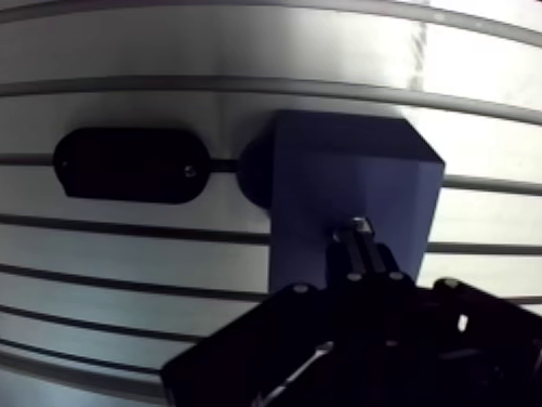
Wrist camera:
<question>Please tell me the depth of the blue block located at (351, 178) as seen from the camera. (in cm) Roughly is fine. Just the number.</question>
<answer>17</answer>
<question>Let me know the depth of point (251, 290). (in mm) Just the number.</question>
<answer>291</answer>
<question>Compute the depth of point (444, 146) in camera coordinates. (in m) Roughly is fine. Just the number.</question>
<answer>0.23</answer>
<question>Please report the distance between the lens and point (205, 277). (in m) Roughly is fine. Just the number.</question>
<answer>0.29</answer>
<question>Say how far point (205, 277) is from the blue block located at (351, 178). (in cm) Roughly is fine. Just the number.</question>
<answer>15</answer>
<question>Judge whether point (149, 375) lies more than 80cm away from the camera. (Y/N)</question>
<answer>N</answer>
